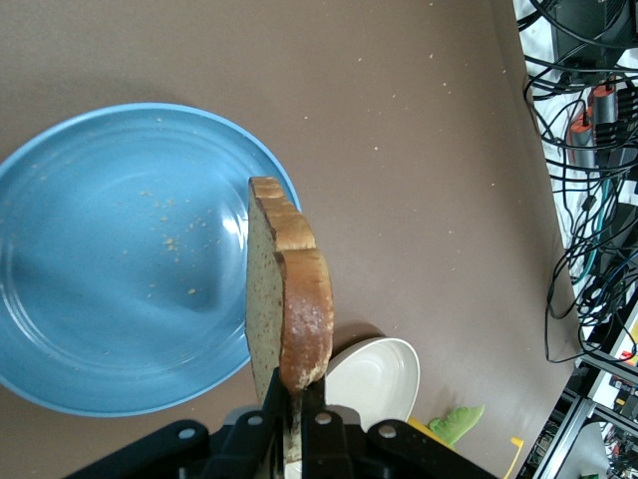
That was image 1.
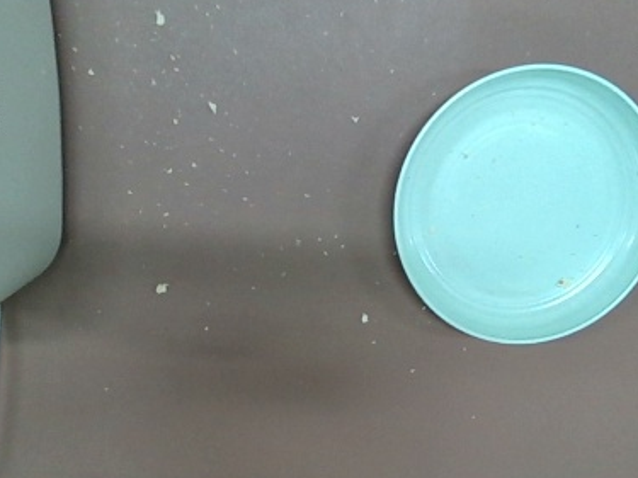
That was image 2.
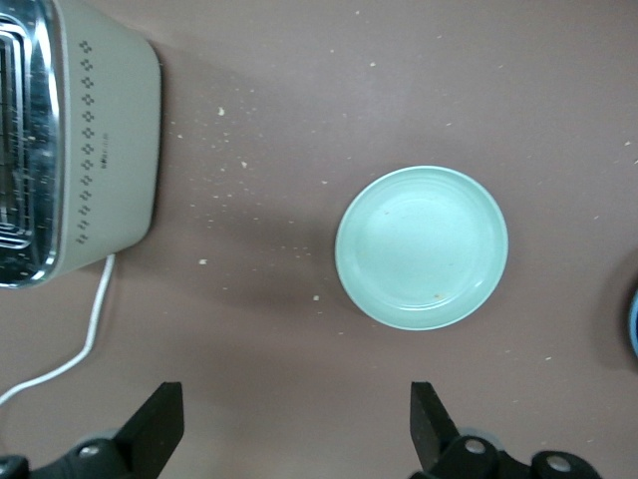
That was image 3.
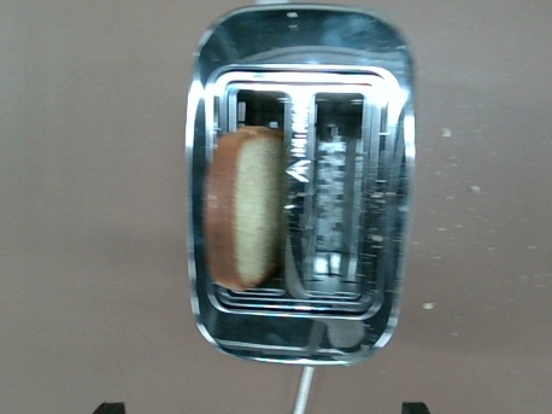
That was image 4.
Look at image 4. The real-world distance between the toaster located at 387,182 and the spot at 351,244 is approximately 4.8 cm.
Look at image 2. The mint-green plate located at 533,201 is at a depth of 48.4 cm.
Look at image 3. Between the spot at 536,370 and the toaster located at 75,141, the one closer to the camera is the toaster located at 75,141.
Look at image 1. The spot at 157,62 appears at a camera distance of 22.2 cm.
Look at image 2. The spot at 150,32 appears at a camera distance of 44.5 cm.
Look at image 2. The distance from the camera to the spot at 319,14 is 45.1 cm.
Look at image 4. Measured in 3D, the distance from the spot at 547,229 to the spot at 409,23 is 25.6 cm.
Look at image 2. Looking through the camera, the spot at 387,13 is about 45.4 cm away.
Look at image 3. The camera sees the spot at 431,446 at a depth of 11.9 cm.
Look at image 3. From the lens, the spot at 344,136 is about 44.9 cm away.
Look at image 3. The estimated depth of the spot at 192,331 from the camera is 51.4 cm.
